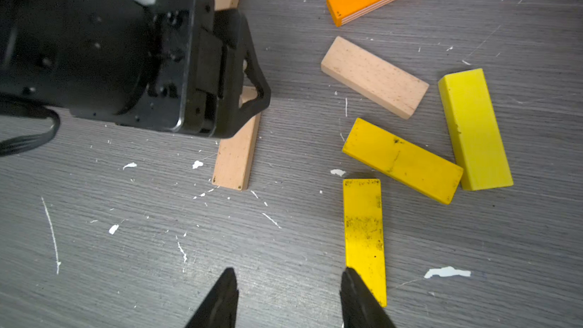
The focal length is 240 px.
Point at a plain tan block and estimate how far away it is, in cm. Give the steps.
Location: (354, 66)
Edges: (328, 50), (418, 103)
Size in the image = √((418 - 328)² + (103 - 50)²) = 104 px
Physical size ≈ 8.9 cm
Distance = focal length · physical size / size in the image = 240 · 8.9 / 104 = 20.5 cm
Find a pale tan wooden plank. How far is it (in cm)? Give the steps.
Location: (236, 149)
Edges: (219, 146), (253, 152)
Size in the image = √((253 - 219)² + (152 - 146)²) = 35 px
Physical size ≈ 3.3 cm
Distance = focal length · physical size / size in the image = 240 · 3.3 / 35 = 22.6 cm
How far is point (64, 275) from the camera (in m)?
0.247
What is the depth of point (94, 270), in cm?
24.1
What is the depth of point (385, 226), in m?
0.200
